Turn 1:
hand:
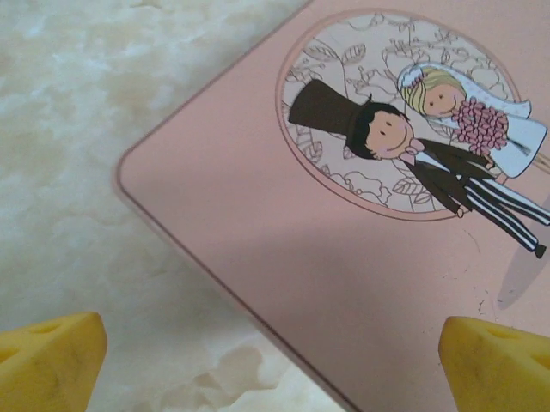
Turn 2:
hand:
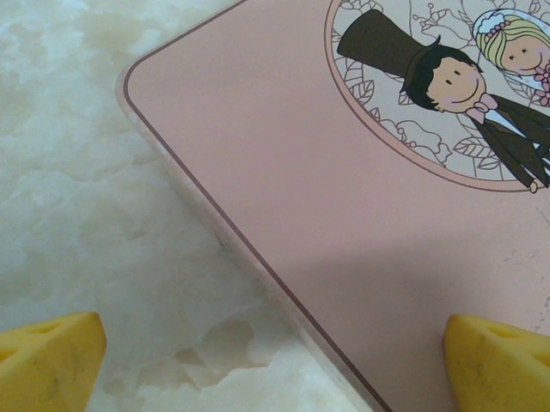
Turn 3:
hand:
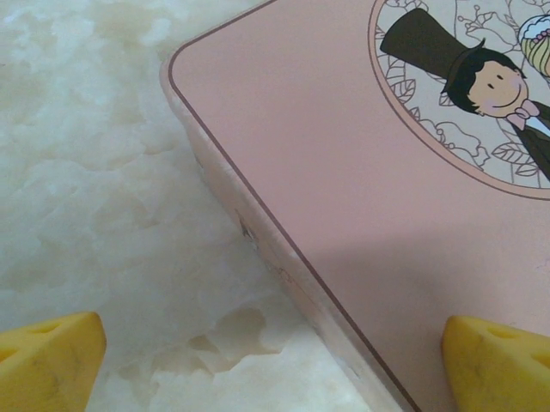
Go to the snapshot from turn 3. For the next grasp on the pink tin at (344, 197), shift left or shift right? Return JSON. {"estimate": "right"}
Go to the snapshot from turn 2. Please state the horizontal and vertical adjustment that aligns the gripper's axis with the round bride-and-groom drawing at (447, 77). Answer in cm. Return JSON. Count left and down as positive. {"left_cm": -6.8, "down_cm": -6.1}
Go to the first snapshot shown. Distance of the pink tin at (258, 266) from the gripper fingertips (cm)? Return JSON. {"estimate_cm": 3.7}
